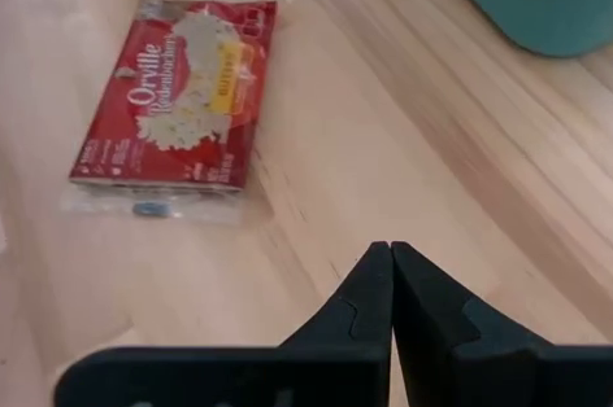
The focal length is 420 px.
- If the photo were rotated a quarter turn counterclockwise, would the basket at [579, 1] end up nearer the bottom or top?
= top
- Which side edge, right or left, could the bag at [182, 92] reach with the shorter sideways trip?
= left
- From the point of view of a person staring straight into this camera, is the bag at [182, 92] toward their left or right?
= right
